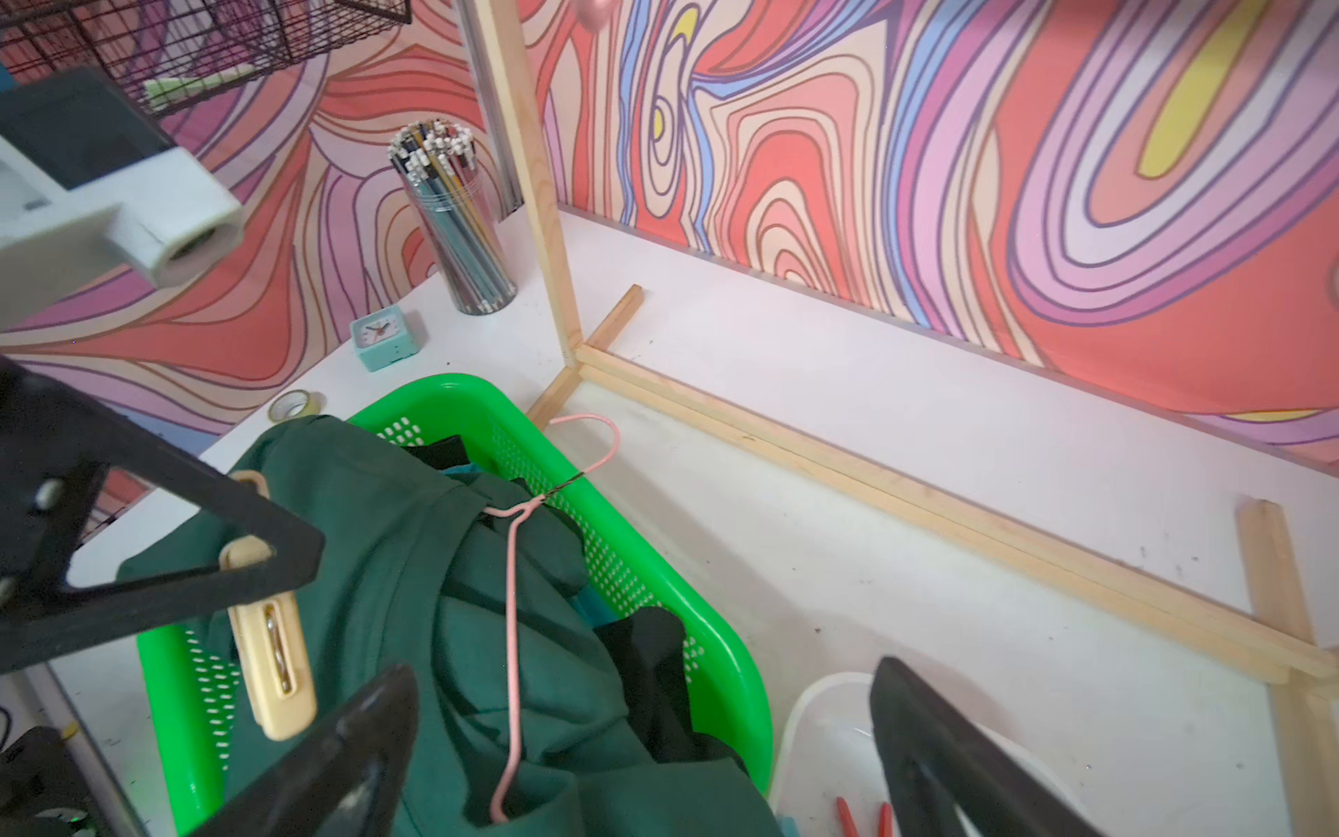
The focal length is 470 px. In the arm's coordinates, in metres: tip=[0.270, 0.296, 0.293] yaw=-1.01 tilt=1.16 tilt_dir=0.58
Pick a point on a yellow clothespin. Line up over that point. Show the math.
Yellow clothespin: pixel (267, 629)
Where the gripper would land: (670, 766)
Gap right in the picture ≈ -0.124 m
Gap up in the picture ≈ 0.022 m
Picture right, in the arm's axes = (cos(yaw), sin(yaw)) = (cos(-1.01), sin(-1.01)) = (0.532, -0.847)
Picture up, in the arm's axes = (-sin(yaw), cos(yaw)) = (0.847, 0.532)
Move = gap right * picture right + gap up * picture up = -0.124 * (0.532, -0.847) + 0.022 * (0.847, 0.532) = (-0.047, 0.117) m
New position = tip + move = (0.270, 0.296) + (-0.047, 0.117) = (0.223, 0.413) m
Length of the move = sqrt((-0.047)^2 + 0.117^2) = 0.126 m
Lined up before the move (within 0.02 m)? 0.126 >= 0.02, so no
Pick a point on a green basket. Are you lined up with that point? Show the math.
Green basket: pixel (434, 408)
Where the gripper would land: (670, 766)
Gap right in the picture ≈ -0.203 m
Gap up in the picture ≈ 0.247 m
Picture right, in the arm's axes = (cos(yaw), sin(yaw)) = (cos(-1.01), sin(-1.01)) = (0.532, -0.847)
Picture up, in the arm's axes = (-sin(yaw), cos(yaw)) = (0.847, 0.532)
Move = gap right * picture right + gap up * picture up = -0.203 * (0.532, -0.847) + 0.247 * (0.847, 0.532) = (0.101, 0.303) m
New position = tip + move = (0.270, 0.296) + (0.101, 0.303) = (0.371, 0.599) m
Length of the move = sqrt(0.101^2 + 0.303^2) = 0.319 m
Lined up (within 0.02 m)? 0.319 >= 0.02, so no
